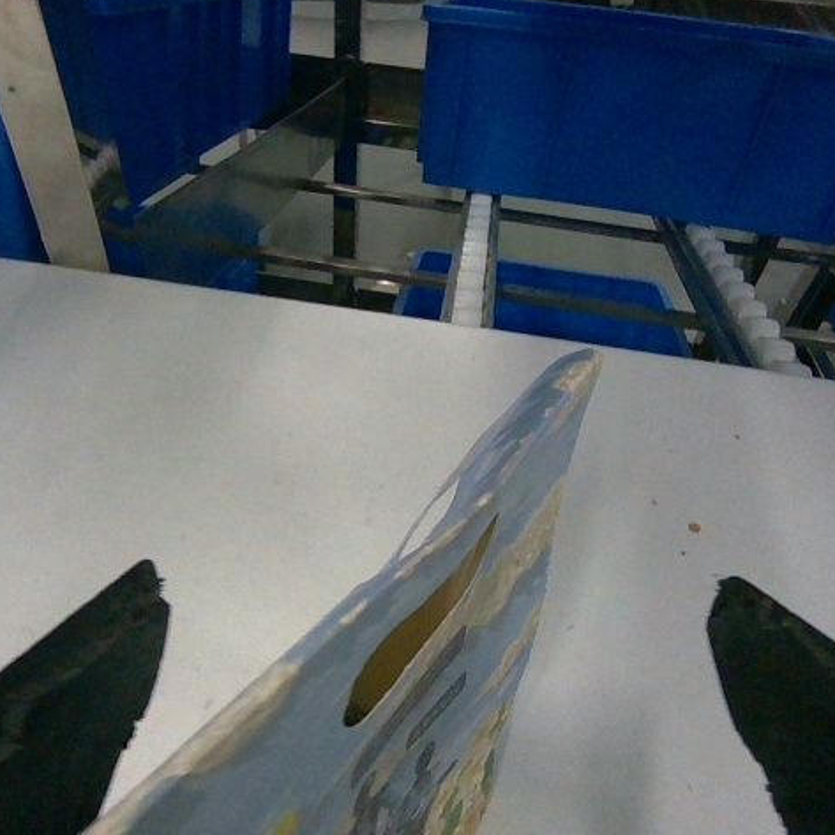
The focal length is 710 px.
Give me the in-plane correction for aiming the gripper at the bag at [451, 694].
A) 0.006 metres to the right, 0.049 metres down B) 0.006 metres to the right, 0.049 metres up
A
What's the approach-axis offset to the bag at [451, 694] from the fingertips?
0.022 metres.
